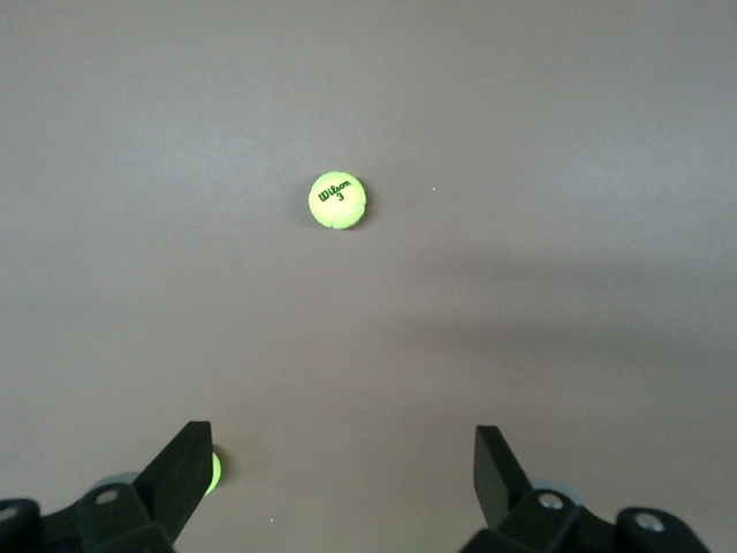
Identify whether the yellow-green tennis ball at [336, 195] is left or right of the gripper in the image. left
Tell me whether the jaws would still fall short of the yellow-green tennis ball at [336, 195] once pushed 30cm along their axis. yes
